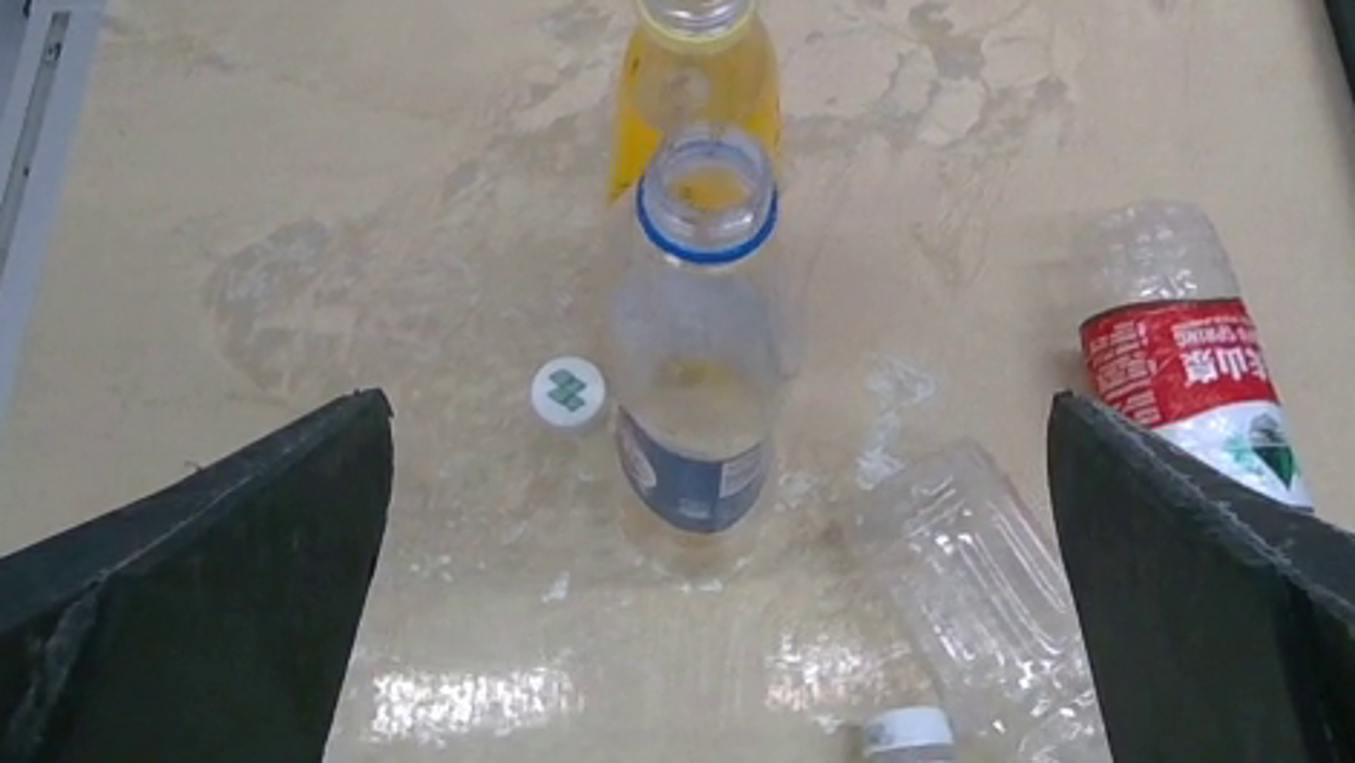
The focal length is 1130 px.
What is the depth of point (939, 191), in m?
0.504
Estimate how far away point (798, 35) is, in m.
0.538
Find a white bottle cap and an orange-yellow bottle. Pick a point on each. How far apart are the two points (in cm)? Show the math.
White bottle cap: at (910, 727), depth ≈ 37.0 cm
Orange-yellow bottle: at (697, 56), depth ≈ 28.8 cm
Offset across the image ≈ 21.9 cm
Depth offset = 37.0 − 28.8 = 8.2 cm
Distance = √(offset across the image² + depth offset²) = √(21.9² + 8.2²) = 23.4 cm
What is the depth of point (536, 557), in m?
0.420
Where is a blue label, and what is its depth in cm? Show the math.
Pixel: (691, 493)
Edge pixels: (621, 465), (757, 492)
Size in the image = √((757 − 621)² + (492 − 465)²) = 139 px
True size ≈ 4.2 cm
Depth = focal length × true size ÷ size in the image = 1130 × 4.2 ÷ 139 = 34.1 cm
